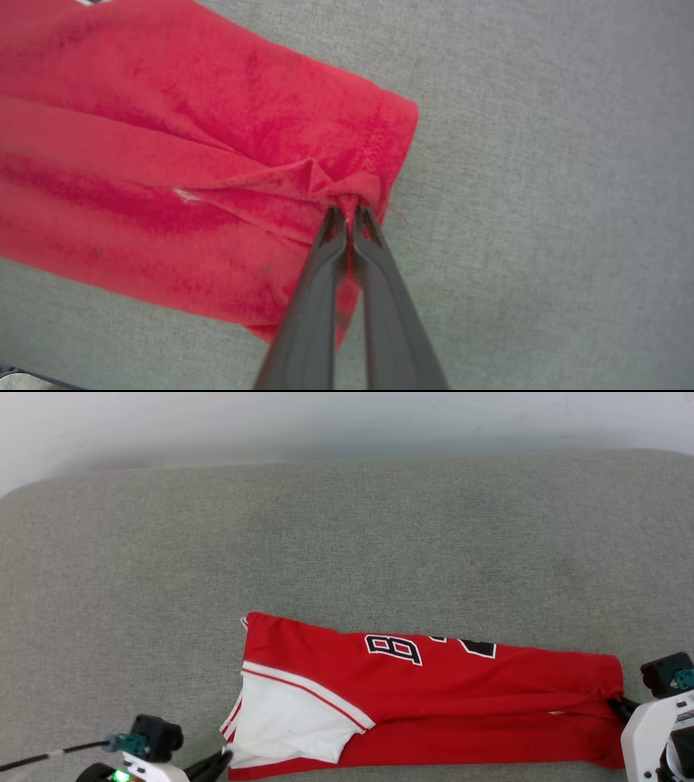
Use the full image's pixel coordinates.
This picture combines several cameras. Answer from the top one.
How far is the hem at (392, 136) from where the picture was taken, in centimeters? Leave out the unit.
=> 12.0
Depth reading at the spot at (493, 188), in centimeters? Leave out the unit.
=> 13.3
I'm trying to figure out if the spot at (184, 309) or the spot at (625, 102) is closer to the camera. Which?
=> spot at (184, 309)
